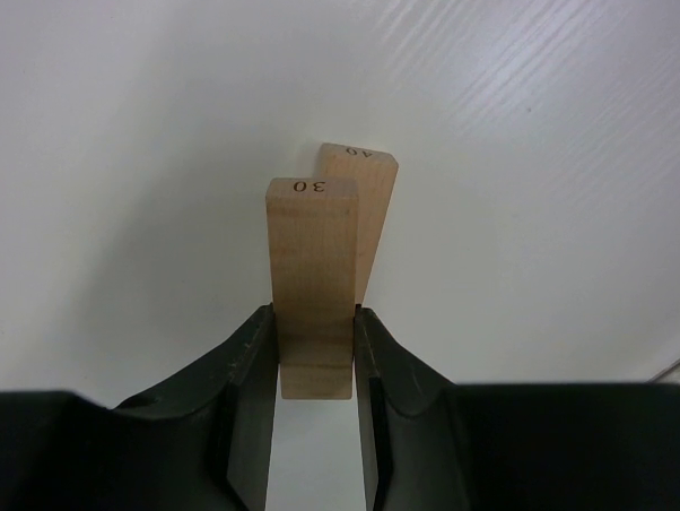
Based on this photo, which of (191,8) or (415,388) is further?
(191,8)

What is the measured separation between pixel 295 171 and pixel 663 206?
0.492 ft

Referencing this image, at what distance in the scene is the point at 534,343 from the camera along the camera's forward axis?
0.21 m

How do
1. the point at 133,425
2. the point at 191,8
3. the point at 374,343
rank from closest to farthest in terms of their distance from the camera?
the point at 133,425, the point at 374,343, the point at 191,8

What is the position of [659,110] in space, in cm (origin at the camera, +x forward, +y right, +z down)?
(16.1, 11.6, -5.3)

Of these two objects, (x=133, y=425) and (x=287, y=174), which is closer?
(x=133, y=425)

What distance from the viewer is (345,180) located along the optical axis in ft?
0.41

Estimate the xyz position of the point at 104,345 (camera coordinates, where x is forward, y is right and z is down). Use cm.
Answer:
(18.6, -10.0, 3.8)

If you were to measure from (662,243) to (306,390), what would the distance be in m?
0.16

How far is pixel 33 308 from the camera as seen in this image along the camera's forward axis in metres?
0.17

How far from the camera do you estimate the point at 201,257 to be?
17.1 centimetres

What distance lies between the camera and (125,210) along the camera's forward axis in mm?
159

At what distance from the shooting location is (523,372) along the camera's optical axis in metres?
0.22

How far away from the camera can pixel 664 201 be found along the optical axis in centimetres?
18.0

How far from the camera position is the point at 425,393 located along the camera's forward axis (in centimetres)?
7.5

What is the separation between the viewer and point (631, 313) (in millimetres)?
206

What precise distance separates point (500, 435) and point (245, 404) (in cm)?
6.2

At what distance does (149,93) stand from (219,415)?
115mm

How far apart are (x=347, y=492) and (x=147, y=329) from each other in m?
0.15

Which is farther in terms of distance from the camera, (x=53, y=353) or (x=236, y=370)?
(x=53, y=353)

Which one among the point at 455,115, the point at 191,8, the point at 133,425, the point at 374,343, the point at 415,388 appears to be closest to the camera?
the point at 133,425

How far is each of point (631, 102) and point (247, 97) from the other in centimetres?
13.5

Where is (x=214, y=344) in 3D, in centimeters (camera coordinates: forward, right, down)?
(19.2, -5.5, 3.9)
